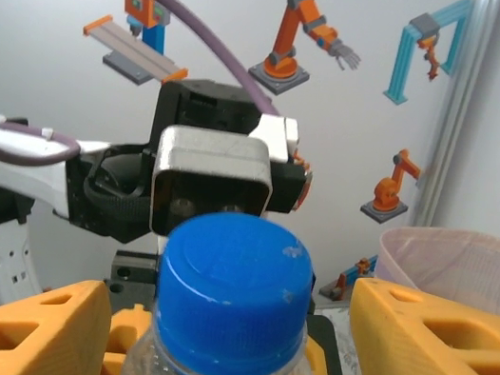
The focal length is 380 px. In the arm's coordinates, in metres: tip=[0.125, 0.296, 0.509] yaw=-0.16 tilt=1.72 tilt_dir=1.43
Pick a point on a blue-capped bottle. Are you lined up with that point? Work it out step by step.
Blue-capped bottle: pixel (228, 329)
Going straight down, the gripper lands at: (230, 298)
Gap right in the image ≈ -0.002 m
Gap up in the image ≈ -0.026 m
Image right, in the arm's axes = (cos(yaw), sin(yaw)) = (cos(-0.16), sin(-0.16)) = (0.987, -0.159)
Image up, in the arm's axes = (-sin(yaw), cos(yaw)) = (0.159, 0.987)
Move = gap right × image right + gap up × image up = -0.002 × (0.987, -0.159) + (-0.026) × (0.159, 0.987) = (-0.006, -0.025) m
Goal = tip + move = (0.125, 0.296) + (-0.006, -0.025) = (0.119, 0.271) m
Length of the move = √((-0.006)² + (-0.025)²) = 0.026 m
Lined up (within 0.02 m)? 0.026 ≥ 0.02, so no
